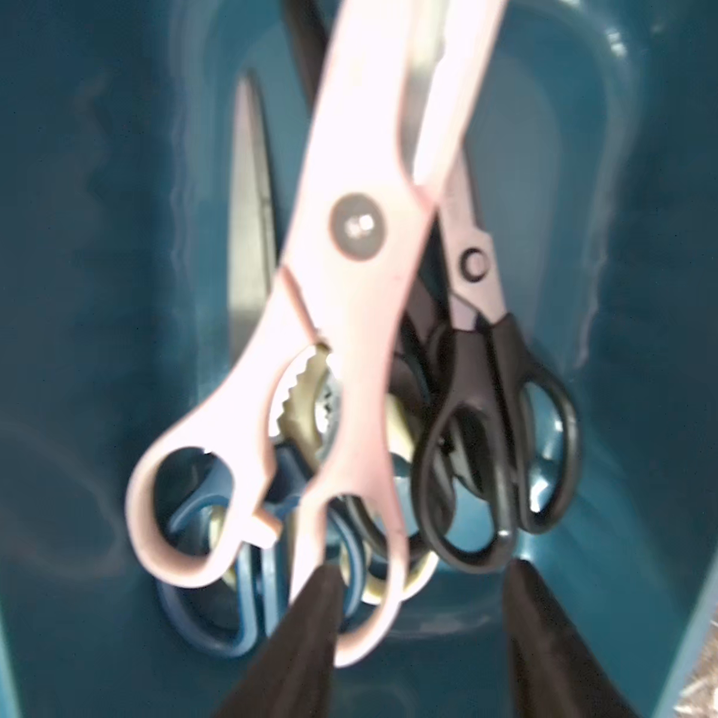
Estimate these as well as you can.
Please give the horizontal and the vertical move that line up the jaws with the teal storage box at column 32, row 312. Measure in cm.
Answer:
left: 7.7 cm, up: 6.0 cm
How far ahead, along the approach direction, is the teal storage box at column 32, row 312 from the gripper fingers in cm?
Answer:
1.2 cm
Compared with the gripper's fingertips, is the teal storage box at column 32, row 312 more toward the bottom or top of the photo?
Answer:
top
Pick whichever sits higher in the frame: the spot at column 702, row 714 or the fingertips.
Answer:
the fingertips
